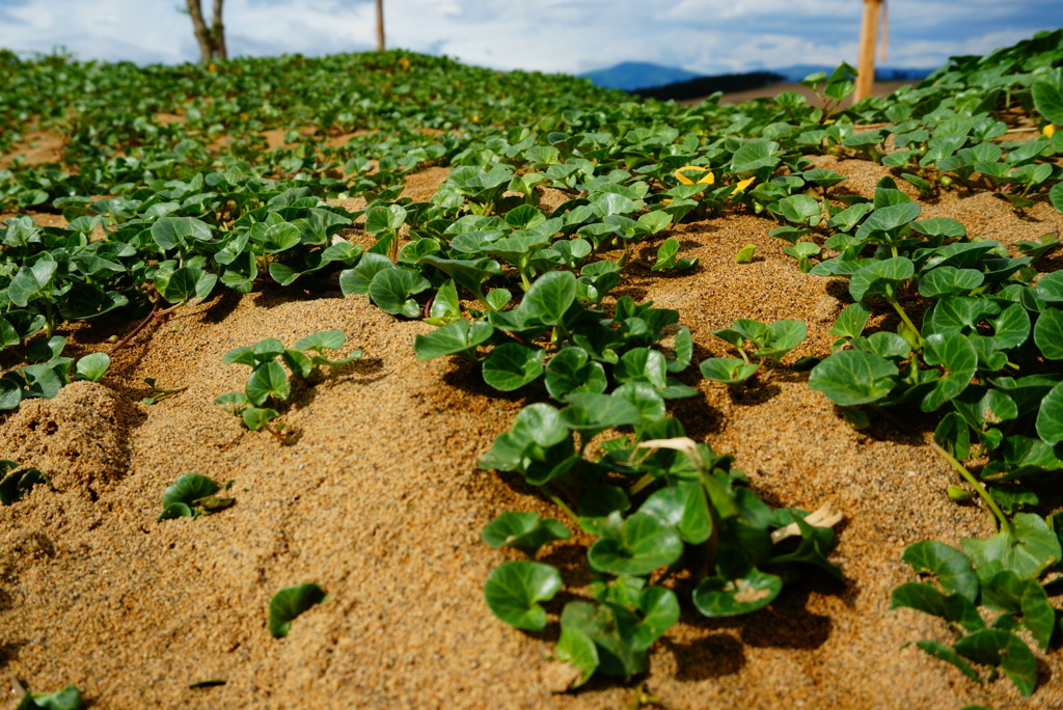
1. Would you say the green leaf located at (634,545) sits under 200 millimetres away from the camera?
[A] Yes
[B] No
[B]
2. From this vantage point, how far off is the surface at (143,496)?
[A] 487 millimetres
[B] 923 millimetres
[A]
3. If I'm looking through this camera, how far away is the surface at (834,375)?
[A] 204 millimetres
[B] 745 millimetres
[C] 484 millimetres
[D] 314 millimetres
[C]
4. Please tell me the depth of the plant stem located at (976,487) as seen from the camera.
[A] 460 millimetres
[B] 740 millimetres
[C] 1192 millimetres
[A]
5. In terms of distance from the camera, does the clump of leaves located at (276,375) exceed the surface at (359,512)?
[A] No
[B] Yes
[B]
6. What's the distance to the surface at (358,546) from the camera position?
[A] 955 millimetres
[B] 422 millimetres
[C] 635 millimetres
[B]
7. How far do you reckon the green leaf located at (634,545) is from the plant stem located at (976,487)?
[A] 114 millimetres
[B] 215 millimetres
[B]
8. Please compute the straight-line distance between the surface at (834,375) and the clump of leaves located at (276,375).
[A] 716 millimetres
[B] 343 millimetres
[B]
